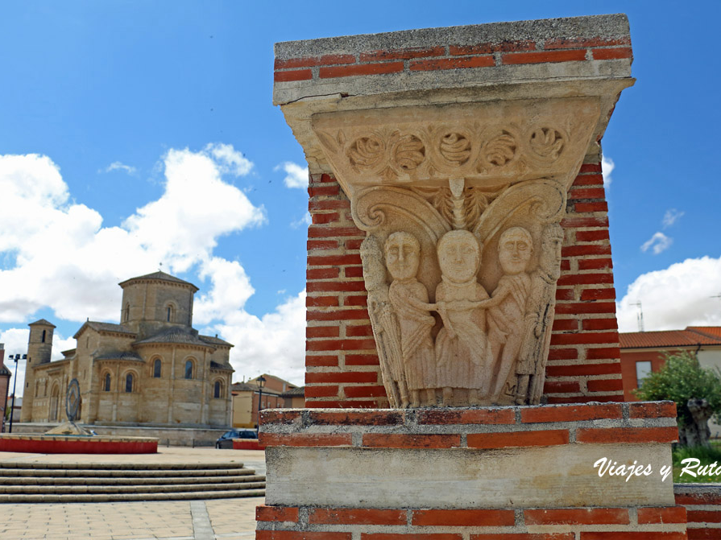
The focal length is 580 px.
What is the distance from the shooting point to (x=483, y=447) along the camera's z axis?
2.19 meters

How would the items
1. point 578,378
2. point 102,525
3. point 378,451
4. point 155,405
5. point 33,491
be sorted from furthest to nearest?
point 155,405 → point 33,491 → point 102,525 → point 578,378 → point 378,451

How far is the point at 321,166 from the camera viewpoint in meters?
3.70

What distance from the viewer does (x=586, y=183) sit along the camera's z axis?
354 cm

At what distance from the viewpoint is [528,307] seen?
2915mm

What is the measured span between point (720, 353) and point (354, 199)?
38999 mm

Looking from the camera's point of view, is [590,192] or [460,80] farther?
[590,192]

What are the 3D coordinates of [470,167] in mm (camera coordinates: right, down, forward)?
(553, -516, 2925)

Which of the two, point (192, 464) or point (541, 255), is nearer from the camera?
point (541, 255)

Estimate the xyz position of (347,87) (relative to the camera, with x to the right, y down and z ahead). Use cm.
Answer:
(-6, -91, 288)

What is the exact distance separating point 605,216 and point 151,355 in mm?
41401

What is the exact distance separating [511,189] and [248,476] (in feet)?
38.8

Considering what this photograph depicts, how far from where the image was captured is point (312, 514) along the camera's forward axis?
87.3 inches

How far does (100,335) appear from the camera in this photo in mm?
41020

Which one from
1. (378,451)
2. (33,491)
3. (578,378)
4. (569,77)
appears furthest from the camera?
(33,491)

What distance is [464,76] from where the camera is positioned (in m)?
2.81

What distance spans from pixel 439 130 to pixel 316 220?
1.10 m

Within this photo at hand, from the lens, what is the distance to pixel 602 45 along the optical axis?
2.80 metres

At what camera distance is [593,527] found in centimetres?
213

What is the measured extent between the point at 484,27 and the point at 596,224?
4.42 ft

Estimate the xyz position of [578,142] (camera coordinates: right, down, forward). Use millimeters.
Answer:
(1078, -631, 2872)

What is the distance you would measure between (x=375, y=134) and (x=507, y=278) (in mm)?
978
